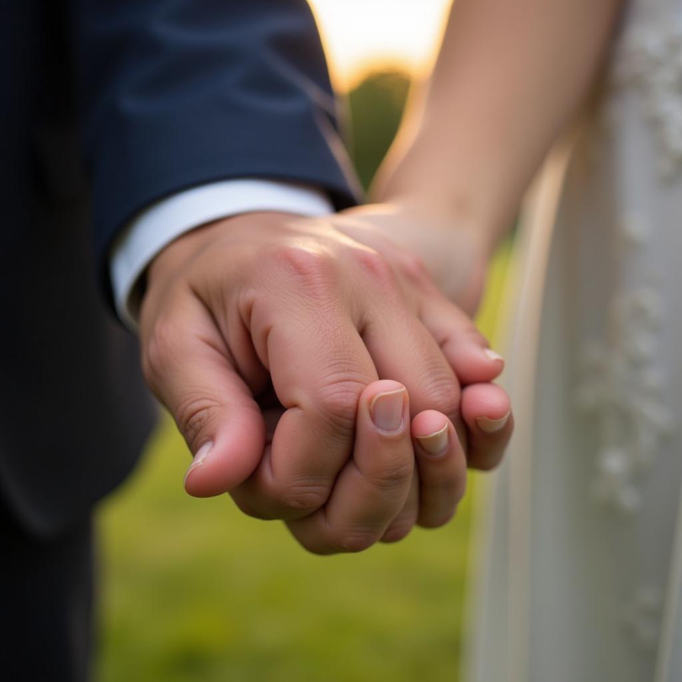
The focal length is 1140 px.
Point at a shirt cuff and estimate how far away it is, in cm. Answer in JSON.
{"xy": [191, 218], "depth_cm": 36.5}
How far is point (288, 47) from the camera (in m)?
0.40
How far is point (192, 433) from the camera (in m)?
0.32
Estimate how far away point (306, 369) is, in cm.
30.9
